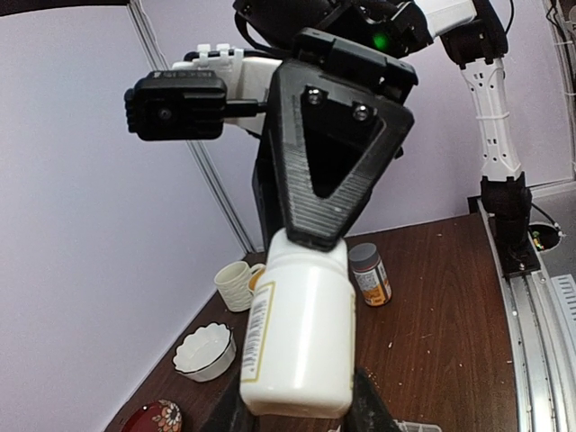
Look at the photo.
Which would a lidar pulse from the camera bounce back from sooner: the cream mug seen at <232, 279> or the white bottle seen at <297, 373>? the white bottle
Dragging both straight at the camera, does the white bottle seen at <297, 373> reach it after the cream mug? no
